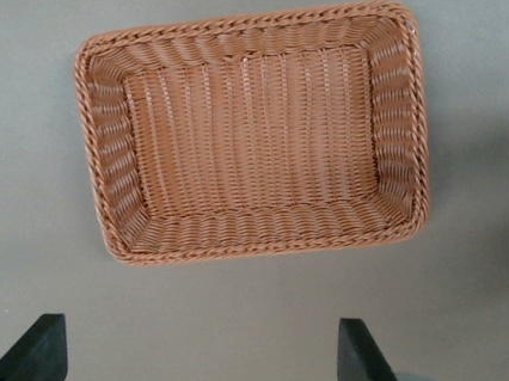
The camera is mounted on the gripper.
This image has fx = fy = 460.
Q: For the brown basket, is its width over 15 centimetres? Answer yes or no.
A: yes
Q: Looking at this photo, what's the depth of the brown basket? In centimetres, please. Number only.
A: 53.2
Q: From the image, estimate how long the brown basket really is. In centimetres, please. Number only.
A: 34.5
